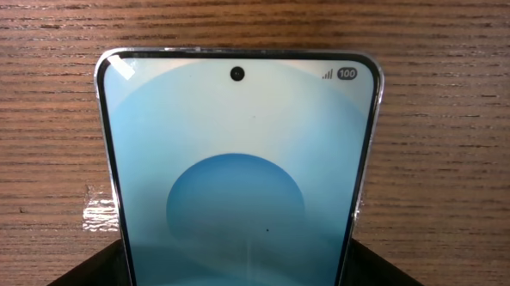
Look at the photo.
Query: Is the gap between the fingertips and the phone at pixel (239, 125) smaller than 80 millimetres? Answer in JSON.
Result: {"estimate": true}
